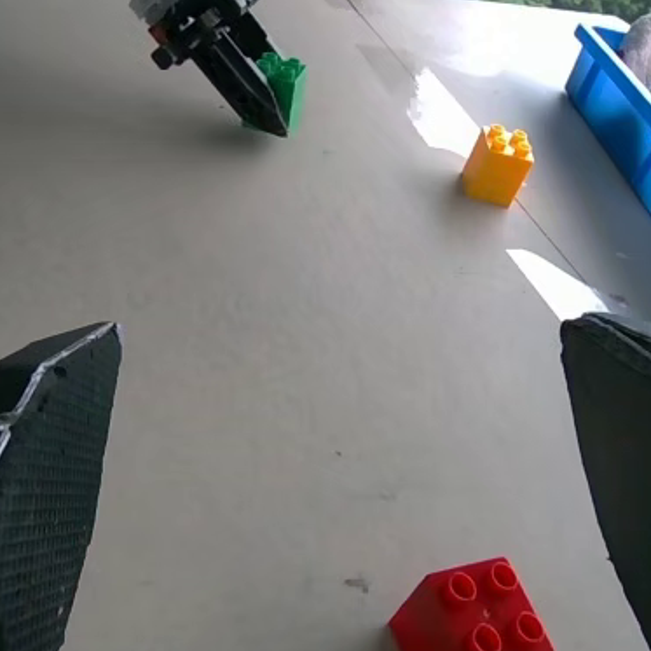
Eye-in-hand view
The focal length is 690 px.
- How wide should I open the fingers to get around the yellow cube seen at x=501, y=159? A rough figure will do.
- About 0.04 m.
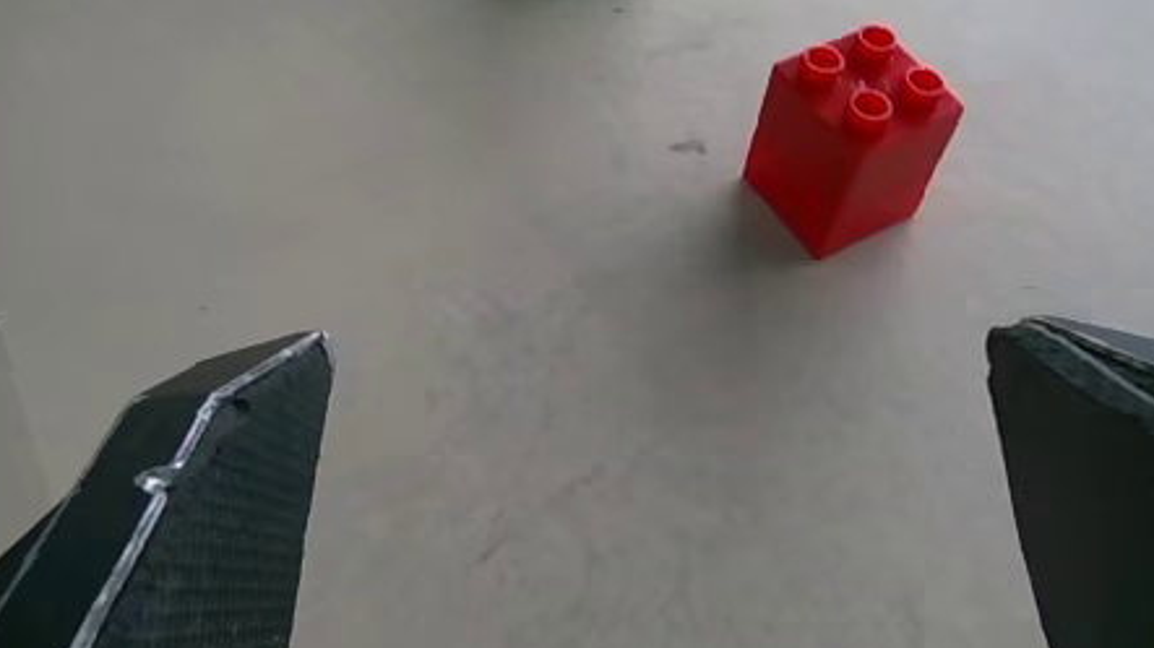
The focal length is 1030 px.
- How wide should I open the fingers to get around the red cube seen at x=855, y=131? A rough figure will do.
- About 0.04 m.
